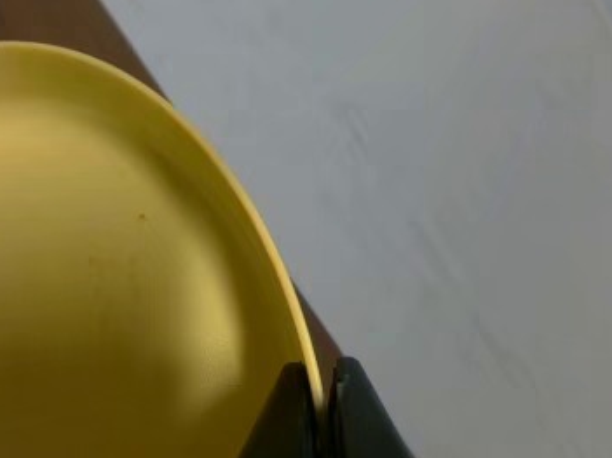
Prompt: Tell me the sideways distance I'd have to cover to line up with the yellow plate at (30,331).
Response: 65 millimeters left

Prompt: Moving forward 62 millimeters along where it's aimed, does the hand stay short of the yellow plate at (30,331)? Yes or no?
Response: No

